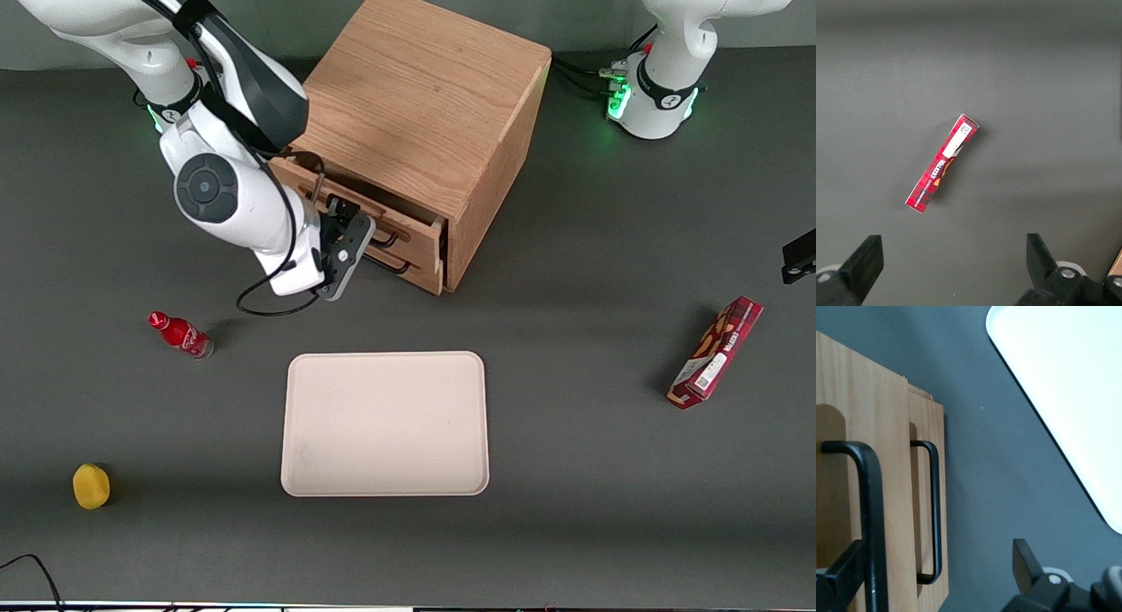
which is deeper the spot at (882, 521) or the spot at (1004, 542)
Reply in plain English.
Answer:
I'd go with the spot at (1004, 542).
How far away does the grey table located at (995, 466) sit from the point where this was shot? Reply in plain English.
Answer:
15.2 inches.
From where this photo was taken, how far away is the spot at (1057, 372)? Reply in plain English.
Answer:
Roughly 13.8 inches.
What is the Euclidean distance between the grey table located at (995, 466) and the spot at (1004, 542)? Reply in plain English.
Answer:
Close to 4.8 inches.
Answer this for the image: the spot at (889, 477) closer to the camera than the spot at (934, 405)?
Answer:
yes
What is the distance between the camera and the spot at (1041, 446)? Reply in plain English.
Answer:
About 14.4 inches.
